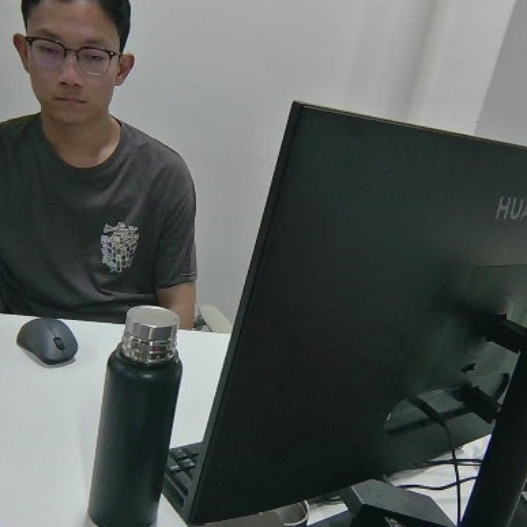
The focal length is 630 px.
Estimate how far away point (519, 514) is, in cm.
75.4
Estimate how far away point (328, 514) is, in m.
0.717
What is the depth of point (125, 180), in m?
1.219
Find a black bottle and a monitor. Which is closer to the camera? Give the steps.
Black bottle: pixel (143, 368), depth ≈ 57.5 cm
Monitor: pixel (403, 233), depth ≈ 44.9 cm
Compare the depths: 44.9 < 57.5
Answer: monitor
